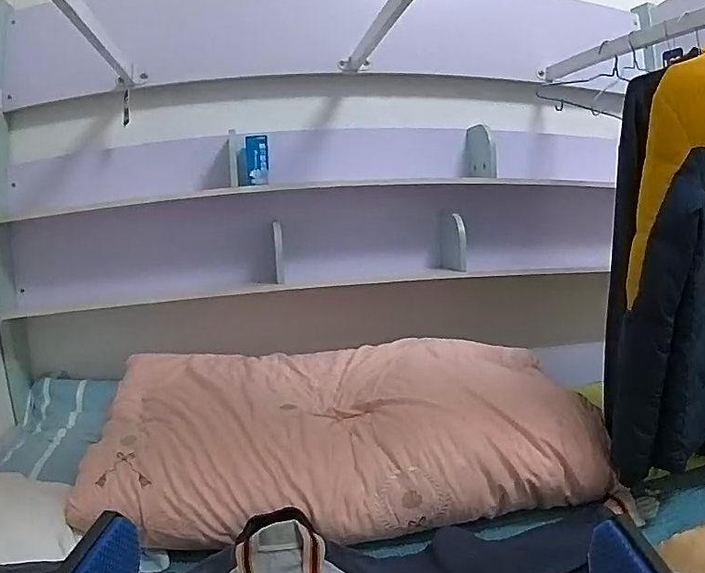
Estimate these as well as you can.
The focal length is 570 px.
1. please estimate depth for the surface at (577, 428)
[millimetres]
~952 millimetres
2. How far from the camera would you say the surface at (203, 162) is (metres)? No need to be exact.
~1.37 metres
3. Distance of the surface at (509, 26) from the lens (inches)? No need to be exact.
~58 inches
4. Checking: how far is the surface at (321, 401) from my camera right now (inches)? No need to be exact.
~42 inches
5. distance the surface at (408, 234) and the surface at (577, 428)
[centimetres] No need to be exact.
~70 centimetres
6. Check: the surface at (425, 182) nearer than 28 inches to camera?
No
